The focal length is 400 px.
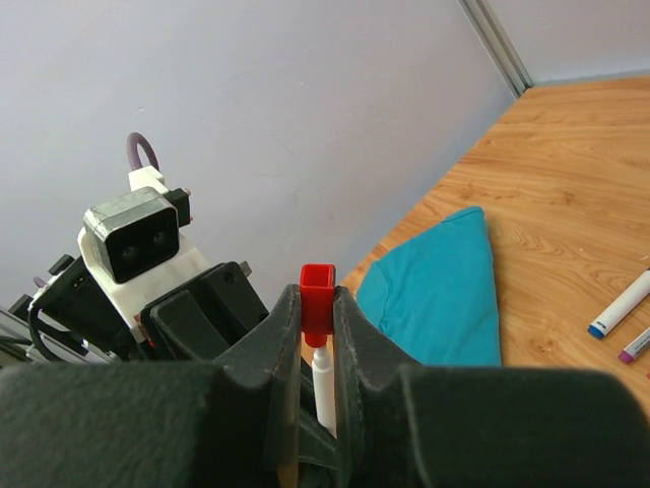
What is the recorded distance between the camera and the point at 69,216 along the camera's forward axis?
2.214ft

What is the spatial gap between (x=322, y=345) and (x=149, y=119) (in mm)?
646

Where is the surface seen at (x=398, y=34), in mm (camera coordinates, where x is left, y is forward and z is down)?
(-145, 748, -395)

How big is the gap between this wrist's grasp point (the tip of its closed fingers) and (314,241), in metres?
0.665

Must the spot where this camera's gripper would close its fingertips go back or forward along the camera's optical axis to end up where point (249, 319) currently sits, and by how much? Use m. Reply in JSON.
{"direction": "forward", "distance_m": 0.072}

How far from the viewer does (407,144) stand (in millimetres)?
814

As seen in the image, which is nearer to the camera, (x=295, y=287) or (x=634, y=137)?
(x=295, y=287)

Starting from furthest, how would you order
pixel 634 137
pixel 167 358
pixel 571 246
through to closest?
pixel 634 137 → pixel 571 246 → pixel 167 358

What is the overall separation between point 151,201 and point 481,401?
211 mm

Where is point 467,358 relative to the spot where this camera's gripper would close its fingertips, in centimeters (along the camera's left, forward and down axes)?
(-16.6, 28.3, 10.8)

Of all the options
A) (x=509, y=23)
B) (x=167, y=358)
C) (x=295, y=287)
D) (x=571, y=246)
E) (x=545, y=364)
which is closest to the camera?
(x=295, y=287)

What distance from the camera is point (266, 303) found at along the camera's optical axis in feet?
2.697

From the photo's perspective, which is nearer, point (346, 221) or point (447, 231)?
point (447, 231)

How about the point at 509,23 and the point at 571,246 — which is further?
the point at 509,23

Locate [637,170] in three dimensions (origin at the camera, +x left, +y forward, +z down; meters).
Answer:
(-0.389, 0.483, -0.088)

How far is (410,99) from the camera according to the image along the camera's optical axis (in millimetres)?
790

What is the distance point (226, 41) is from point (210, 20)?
3.9 cm

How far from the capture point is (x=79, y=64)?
0.620 m

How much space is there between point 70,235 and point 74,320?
0.514m

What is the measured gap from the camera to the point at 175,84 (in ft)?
2.183

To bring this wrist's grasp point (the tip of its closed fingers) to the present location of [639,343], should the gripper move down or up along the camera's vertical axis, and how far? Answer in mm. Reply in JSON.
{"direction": "down", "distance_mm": 70}

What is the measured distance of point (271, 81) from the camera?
2.322 ft

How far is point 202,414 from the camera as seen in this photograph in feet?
0.119

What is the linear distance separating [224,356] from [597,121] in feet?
2.298

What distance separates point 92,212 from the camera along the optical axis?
199 mm

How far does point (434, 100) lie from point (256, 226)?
1.450ft

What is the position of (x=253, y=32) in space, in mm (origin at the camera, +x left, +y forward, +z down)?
(119, 677, -362)
